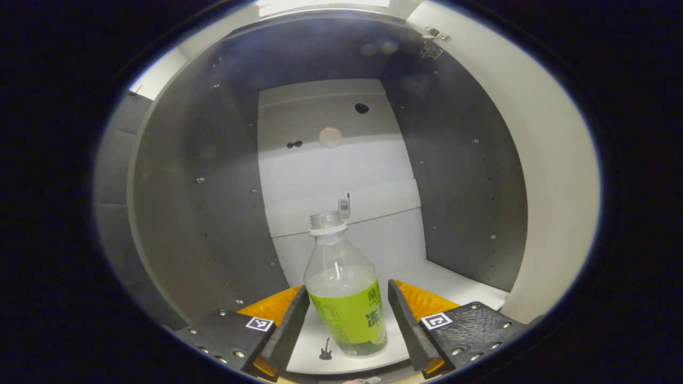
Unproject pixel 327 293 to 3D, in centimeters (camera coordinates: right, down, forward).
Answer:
(-1.1, 9.0, 11.5)

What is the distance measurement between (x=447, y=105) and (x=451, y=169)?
0.446ft

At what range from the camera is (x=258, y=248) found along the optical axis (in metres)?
0.27

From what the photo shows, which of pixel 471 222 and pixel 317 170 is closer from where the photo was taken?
pixel 471 222

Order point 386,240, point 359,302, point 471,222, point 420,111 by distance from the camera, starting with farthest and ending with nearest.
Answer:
point 386,240, point 420,111, point 471,222, point 359,302

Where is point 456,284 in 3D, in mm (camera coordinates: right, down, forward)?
(230, 205, 237)

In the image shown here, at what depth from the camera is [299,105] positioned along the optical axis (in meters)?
0.39

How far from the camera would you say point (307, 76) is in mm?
371

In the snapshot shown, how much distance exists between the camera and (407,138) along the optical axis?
1.308 ft

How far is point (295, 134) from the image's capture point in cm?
38.5

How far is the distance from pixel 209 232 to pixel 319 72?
0.50m

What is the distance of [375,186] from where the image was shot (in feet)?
1.30

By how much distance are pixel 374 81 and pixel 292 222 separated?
534mm

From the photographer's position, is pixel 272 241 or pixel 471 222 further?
pixel 272 241

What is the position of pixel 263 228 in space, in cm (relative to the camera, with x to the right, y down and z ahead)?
(-16.3, 8.0, 32.3)

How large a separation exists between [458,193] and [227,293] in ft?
1.29

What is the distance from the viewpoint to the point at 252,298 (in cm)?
17.7

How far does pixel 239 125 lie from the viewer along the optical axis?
0.876ft

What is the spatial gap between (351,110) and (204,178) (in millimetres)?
396

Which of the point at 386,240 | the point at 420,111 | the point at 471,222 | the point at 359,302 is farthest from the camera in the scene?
the point at 386,240

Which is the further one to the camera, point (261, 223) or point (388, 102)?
point (388, 102)

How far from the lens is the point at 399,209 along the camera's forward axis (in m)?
0.40

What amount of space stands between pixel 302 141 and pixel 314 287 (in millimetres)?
359
